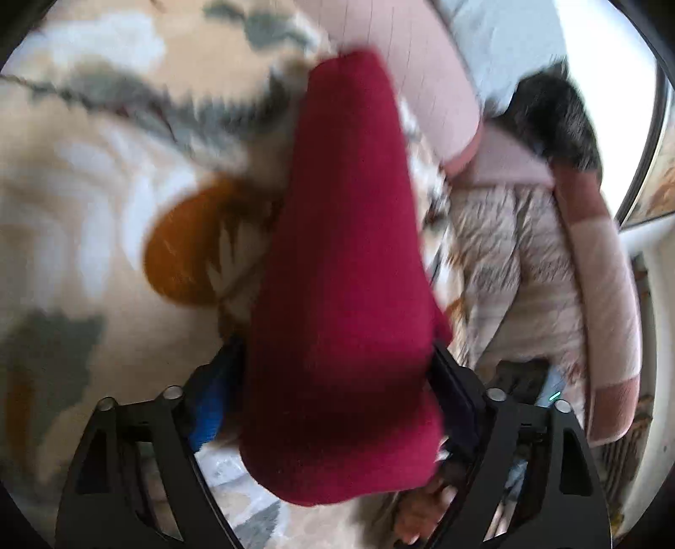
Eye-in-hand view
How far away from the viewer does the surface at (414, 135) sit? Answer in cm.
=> 37.4
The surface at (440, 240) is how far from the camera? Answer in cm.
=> 37.8
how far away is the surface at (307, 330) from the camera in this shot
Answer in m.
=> 0.083
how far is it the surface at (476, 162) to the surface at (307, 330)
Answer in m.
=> 0.670
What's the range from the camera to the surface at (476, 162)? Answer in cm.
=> 54.7
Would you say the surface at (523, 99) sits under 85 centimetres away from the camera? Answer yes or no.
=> Yes.
